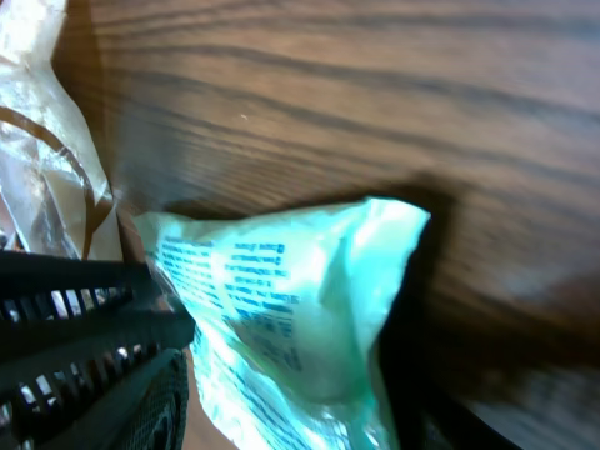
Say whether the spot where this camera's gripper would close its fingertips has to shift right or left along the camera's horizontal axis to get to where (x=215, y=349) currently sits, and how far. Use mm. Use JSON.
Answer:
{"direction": "left", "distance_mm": 23}

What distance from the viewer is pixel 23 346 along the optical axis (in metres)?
0.106

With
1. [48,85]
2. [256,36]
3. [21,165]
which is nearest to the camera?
[256,36]

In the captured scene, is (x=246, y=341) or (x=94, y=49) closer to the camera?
(x=246, y=341)

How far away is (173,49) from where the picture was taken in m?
0.109

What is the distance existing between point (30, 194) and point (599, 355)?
0.689 ft

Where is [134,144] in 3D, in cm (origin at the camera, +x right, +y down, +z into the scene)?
(-6.3, -3.1, 15.3)

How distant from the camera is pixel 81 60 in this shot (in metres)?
0.156

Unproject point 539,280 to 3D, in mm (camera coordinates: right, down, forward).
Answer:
(38, 9, 64)

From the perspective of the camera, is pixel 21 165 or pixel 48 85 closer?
pixel 48 85

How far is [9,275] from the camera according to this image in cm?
12.9

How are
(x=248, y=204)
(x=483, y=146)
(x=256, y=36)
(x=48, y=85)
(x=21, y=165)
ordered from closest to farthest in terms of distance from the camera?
(x=483, y=146) < (x=256, y=36) < (x=248, y=204) < (x=48, y=85) < (x=21, y=165)

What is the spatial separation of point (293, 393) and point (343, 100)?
0.218ft

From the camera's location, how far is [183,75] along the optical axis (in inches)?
4.36

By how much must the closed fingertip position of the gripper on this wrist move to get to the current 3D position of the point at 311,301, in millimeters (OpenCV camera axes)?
(5, -19, -13)

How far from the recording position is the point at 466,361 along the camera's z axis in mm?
81

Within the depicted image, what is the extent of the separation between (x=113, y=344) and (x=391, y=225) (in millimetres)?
100

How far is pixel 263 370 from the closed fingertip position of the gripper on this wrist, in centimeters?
0.9

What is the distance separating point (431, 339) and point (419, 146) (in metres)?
0.041

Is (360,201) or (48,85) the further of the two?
(48,85)

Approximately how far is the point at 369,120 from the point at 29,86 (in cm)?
13.6

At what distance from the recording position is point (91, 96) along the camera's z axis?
0.163m

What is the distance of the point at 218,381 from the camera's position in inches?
5.01

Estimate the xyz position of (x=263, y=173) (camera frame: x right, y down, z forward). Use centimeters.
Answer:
(-0.9, -1.3, 10.3)

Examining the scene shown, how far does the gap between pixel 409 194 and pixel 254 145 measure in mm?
43

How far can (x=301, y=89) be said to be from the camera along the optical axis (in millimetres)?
83

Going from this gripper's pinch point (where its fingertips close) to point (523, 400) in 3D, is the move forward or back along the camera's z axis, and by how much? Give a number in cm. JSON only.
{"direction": "back", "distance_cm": 1.9}
